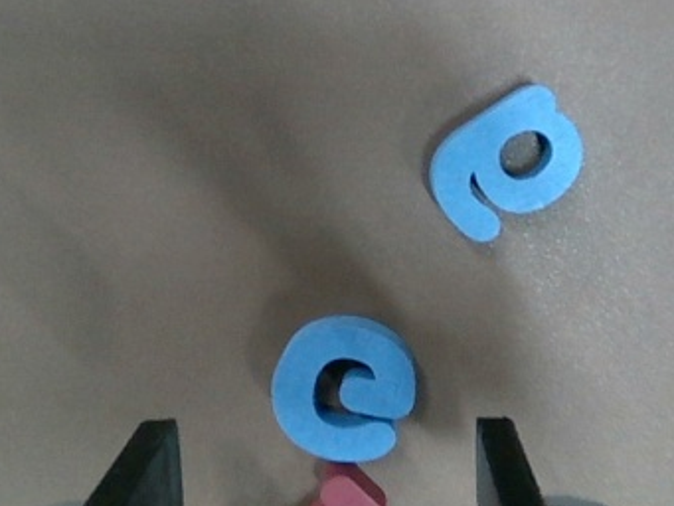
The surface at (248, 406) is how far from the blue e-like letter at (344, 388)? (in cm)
~2.3 cm

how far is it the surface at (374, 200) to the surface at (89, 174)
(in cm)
~6.2 cm

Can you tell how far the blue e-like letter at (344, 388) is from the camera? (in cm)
~17.2 cm

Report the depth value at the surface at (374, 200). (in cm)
~16.8 cm

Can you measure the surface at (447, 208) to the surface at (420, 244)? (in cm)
~1.1 cm

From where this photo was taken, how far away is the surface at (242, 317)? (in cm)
~17.5 cm

